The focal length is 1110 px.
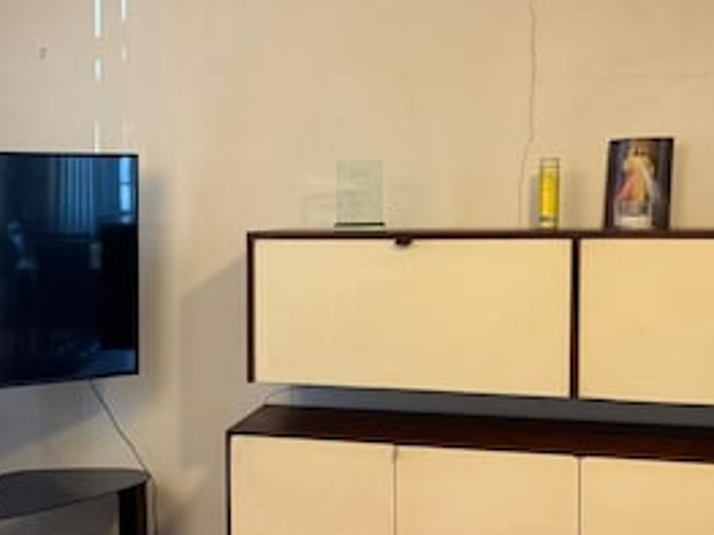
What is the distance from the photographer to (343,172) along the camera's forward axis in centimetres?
342

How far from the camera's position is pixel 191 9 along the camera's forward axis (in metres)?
3.59

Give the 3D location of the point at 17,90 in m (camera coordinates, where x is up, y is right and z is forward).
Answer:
(0.61, -1.17, 3.69)

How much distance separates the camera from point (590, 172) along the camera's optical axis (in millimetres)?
3406

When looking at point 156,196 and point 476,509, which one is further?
point 156,196

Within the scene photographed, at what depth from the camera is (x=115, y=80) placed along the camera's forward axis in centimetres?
364

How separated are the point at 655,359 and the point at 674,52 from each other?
93cm

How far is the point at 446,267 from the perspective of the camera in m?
3.12

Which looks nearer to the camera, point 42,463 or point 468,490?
point 468,490

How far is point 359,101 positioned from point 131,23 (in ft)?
2.69

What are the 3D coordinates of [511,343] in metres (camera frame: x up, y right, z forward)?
(-0.21, 0.41, 3.09)

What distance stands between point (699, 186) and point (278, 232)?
1208 millimetres

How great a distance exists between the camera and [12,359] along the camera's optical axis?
318 centimetres

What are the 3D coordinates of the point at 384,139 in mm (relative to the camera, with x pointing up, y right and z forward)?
(398, 75, 3502)

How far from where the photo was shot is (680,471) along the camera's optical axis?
2.96 m

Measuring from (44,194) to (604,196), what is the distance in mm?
1652

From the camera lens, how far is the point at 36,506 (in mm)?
3151

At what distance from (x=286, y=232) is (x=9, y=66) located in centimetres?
123

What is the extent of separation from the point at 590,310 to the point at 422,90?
0.89 meters

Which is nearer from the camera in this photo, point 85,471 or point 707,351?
point 707,351

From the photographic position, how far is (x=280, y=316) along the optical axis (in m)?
3.22
